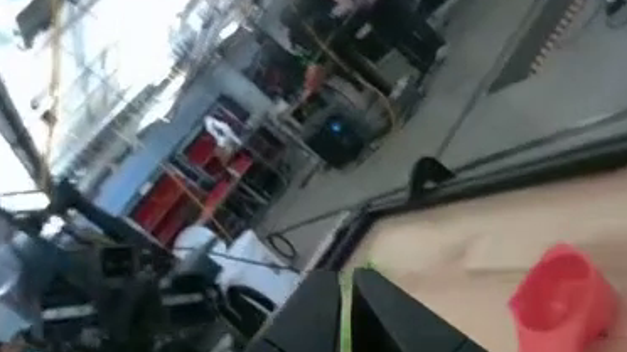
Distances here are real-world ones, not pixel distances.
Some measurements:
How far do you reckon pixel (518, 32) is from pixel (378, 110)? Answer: 1.31 m
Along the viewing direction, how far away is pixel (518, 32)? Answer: 3.94 m
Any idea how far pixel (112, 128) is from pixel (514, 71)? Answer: 3.10 m
